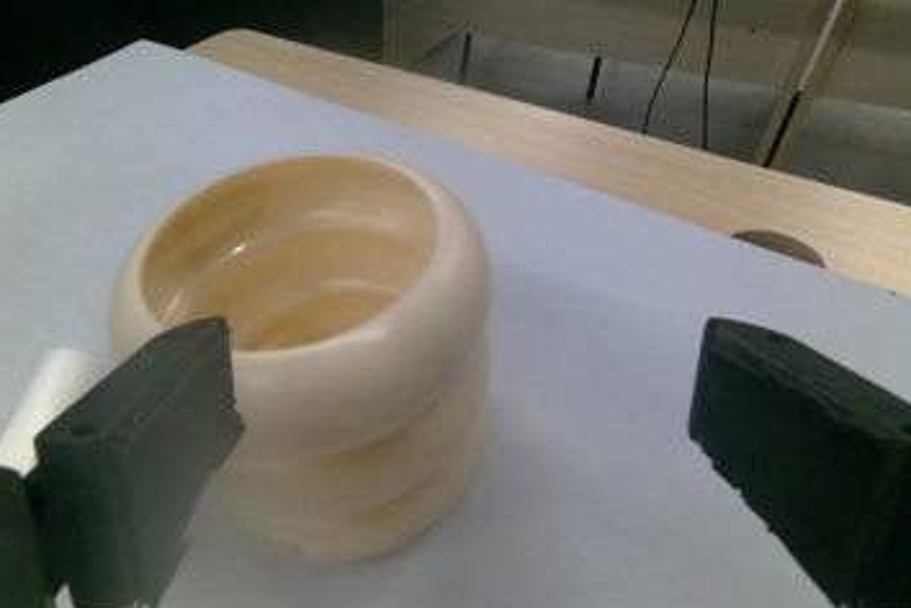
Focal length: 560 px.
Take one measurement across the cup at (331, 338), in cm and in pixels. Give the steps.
Physical size ≈ 12.8 cm
Opposite edges: (211, 180), (456, 502)
Size in the image = √((456 - 211)² + (502 - 180)²) = 405 px
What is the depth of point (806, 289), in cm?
24.6
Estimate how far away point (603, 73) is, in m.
1.760
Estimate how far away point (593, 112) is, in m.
1.617
